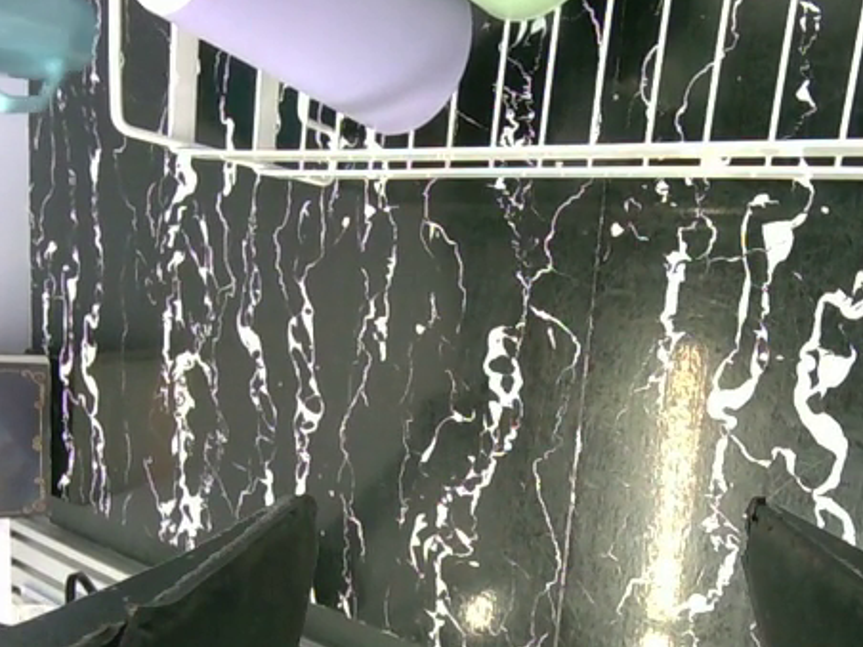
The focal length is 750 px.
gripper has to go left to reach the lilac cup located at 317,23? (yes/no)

Yes

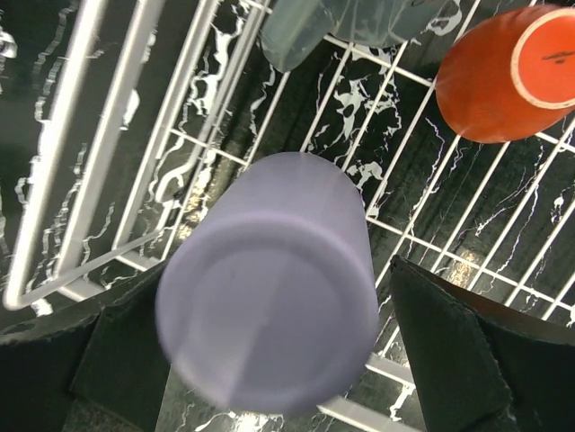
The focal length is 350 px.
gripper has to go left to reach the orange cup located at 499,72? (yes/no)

No

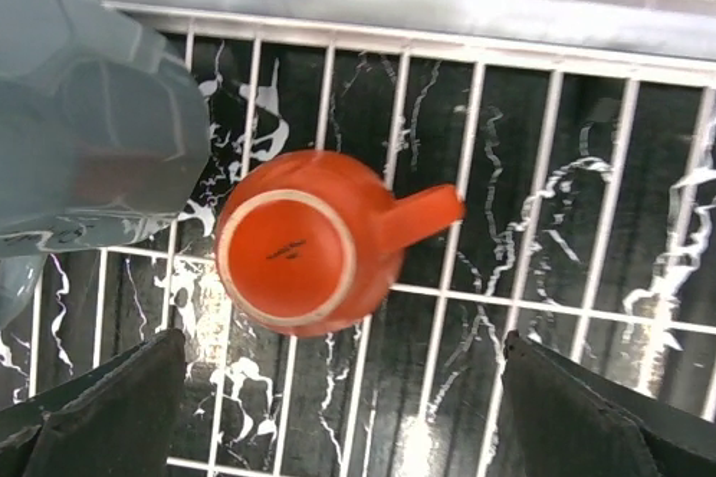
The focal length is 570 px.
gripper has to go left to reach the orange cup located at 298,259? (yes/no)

Yes

